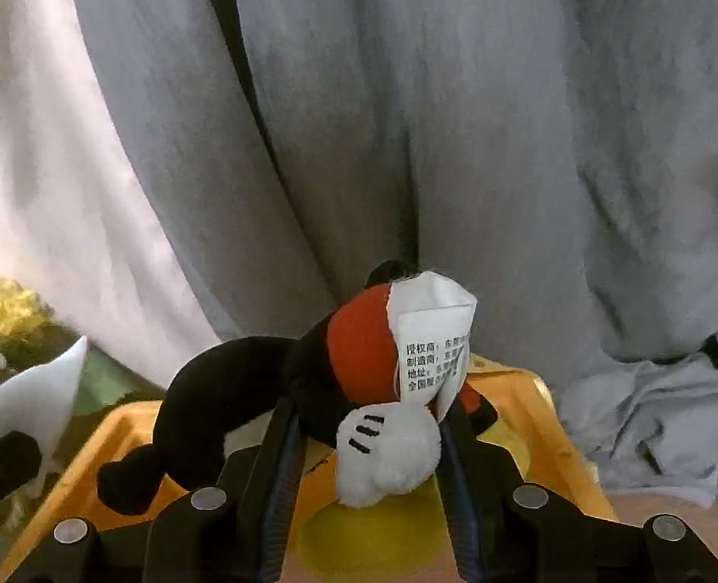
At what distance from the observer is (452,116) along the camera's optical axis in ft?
0.832

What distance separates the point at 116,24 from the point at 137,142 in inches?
3.55

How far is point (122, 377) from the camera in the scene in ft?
1.175

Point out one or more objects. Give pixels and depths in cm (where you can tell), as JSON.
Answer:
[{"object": "tissue", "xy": [15, 408]}, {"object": "grey cloth", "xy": [706, 431], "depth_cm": 29.6}]

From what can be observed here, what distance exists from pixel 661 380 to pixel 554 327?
0.457 feet

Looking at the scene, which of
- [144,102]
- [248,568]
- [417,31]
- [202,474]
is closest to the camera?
[248,568]

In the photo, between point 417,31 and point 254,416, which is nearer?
point 254,416

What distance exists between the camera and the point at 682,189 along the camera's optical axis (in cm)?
25.1

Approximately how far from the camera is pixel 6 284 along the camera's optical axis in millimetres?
307

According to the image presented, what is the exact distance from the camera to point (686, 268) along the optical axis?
0.287 m

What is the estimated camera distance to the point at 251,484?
0.263 ft

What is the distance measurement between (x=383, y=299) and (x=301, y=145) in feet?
0.638

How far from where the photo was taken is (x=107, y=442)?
273 mm

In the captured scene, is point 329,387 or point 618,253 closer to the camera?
point 329,387

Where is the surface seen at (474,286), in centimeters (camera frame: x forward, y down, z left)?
(29.8, -0.3, -7.4)

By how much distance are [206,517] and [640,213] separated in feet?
1.088

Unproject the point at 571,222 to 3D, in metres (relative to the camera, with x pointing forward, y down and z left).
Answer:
(0.279, -0.044, -0.136)

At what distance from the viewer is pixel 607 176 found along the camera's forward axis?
312 mm
